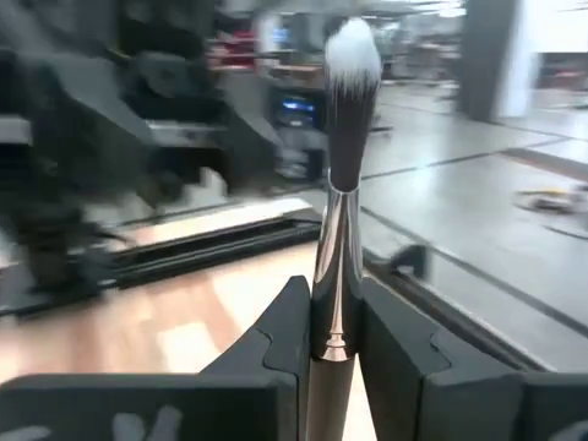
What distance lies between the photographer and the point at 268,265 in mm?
548

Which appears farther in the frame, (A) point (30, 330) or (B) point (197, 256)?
(B) point (197, 256)

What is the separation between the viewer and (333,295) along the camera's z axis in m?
0.088

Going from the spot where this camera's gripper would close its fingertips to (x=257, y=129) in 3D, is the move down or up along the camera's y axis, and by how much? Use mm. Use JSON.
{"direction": "up", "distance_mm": 52}

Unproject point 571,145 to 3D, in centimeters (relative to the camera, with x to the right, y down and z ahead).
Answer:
(291.5, -79.2, 414.7)

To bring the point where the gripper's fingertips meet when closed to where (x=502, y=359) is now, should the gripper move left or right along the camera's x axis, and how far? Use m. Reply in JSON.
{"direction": "right", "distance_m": 0.183}

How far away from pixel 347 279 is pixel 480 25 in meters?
5.705

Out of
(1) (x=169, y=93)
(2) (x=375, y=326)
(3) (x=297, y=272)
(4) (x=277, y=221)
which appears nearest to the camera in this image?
(2) (x=375, y=326)

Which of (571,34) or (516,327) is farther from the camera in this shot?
(571,34)

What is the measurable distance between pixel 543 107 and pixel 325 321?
594.4cm

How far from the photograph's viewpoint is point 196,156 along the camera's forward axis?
0.659 feet

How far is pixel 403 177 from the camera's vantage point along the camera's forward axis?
3.498 metres

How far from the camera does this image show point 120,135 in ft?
0.409

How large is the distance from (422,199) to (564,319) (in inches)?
56.77

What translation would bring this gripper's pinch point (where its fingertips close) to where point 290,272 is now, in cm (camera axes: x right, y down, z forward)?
(-1.5, 5.0, 42.2)

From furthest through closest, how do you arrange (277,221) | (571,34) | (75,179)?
(571,34) > (277,221) > (75,179)

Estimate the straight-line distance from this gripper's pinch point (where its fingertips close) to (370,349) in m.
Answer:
0.026

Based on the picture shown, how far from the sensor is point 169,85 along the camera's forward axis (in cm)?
19.1

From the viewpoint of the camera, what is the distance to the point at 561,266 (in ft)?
6.959

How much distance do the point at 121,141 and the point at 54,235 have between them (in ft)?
1.280

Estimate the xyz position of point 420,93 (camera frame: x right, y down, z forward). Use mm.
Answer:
(1703, -1704, 5338)

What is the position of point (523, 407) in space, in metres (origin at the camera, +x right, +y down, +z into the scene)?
(0.022, 0.018, 0.038)

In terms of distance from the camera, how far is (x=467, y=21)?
15.847ft

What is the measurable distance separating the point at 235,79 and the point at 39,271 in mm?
397

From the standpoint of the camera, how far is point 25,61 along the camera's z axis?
0.479 feet

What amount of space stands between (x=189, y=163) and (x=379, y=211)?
268.5 cm

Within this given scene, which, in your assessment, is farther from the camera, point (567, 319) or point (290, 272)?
point (567, 319)
